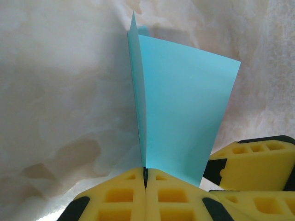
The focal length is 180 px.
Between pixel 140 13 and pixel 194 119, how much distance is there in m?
0.083

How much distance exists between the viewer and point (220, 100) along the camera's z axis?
0.386 ft

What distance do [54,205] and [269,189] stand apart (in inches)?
5.58

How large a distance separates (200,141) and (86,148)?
74 millimetres

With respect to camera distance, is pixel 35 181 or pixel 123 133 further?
pixel 123 133

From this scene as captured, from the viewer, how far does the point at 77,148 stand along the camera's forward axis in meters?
0.101

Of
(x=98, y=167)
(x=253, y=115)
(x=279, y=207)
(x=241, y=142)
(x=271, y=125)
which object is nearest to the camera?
(x=279, y=207)

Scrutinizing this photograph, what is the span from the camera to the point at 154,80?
0.115 metres

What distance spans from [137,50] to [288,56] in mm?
391

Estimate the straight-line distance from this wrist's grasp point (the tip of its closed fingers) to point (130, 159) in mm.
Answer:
33

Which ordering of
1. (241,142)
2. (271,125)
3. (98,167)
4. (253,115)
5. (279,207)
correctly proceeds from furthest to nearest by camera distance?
1. (271,125)
2. (253,115)
3. (241,142)
4. (98,167)
5. (279,207)

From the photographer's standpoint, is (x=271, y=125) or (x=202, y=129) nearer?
(x=202, y=129)

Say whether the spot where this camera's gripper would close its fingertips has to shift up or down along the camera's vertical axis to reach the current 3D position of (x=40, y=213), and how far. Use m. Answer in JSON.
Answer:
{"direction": "down", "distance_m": 0.017}

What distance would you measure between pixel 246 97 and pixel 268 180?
0.140 meters

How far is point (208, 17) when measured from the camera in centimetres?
17.9

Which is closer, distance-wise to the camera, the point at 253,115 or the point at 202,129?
the point at 202,129

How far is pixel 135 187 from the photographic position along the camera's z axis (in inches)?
2.81

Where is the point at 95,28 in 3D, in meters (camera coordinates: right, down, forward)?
(-0.029, -0.049, 0.106)

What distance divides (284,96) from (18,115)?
433mm

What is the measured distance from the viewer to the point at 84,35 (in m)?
0.102

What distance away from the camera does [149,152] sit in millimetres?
120

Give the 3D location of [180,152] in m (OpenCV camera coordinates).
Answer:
(0.025, 0.028, 0.124)

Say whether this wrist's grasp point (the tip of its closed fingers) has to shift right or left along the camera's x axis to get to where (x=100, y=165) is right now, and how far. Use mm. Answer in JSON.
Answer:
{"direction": "left", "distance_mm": 28}

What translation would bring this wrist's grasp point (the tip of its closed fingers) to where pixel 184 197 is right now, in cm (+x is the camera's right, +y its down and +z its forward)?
(1.4, -0.2, -2.5)

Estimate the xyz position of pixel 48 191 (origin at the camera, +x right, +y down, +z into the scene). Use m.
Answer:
(-0.049, 0.041, 0.093)

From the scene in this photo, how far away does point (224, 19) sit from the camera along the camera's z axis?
0.199 m

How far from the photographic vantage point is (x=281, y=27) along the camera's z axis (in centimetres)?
32.5
